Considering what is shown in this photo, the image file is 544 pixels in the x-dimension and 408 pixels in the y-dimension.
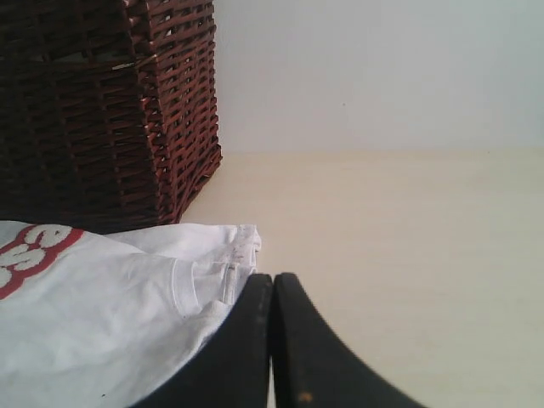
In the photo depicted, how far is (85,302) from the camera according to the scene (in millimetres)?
381

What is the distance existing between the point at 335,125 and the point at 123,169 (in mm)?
362

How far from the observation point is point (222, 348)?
78mm

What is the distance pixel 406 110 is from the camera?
660 mm

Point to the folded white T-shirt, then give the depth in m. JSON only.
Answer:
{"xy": [102, 324], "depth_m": 0.367}

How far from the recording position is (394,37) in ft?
1.990

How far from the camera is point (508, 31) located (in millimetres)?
594

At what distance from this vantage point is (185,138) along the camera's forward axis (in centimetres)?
50.4

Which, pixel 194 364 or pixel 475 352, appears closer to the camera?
pixel 194 364

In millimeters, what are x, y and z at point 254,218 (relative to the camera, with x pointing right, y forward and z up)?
(-20, 522, -38)

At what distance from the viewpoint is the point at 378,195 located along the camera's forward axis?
568 millimetres

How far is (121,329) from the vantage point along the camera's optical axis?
364mm

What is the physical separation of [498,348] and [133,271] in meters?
0.325

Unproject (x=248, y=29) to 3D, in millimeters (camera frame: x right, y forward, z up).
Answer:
(-32, 612, 230)

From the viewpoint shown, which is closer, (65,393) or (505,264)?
(65,393)

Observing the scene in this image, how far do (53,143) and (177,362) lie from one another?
0.251 meters

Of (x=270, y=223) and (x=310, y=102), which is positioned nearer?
(x=270, y=223)

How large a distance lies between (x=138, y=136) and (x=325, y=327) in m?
0.366
